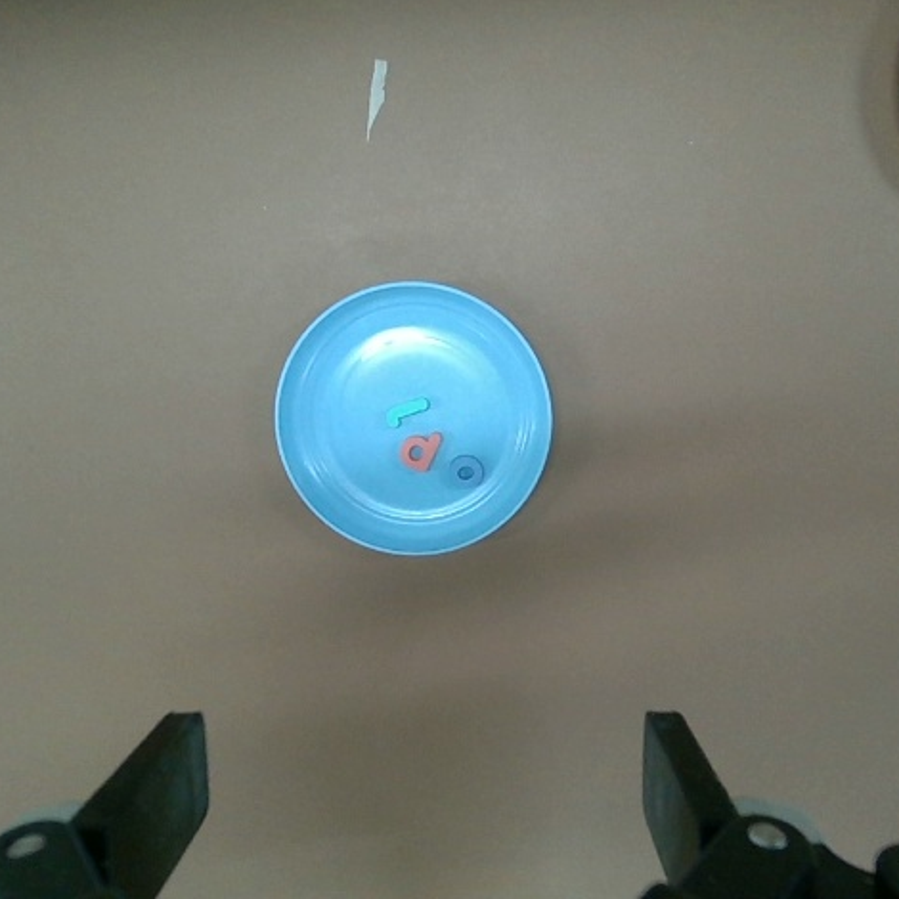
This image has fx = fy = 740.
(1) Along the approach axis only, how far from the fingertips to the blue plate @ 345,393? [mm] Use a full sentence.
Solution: The blue plate @ 345,393 lies ahead of the gripper tips, along the gripper axis, by 388 millimetres.
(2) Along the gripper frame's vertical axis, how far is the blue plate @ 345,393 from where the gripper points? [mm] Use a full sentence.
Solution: The up/down offset of the blue plate @ 345,393 from the tool axis, in gripper coordinates, is 69 millimetres up.
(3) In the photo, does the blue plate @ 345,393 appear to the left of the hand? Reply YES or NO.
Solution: YES
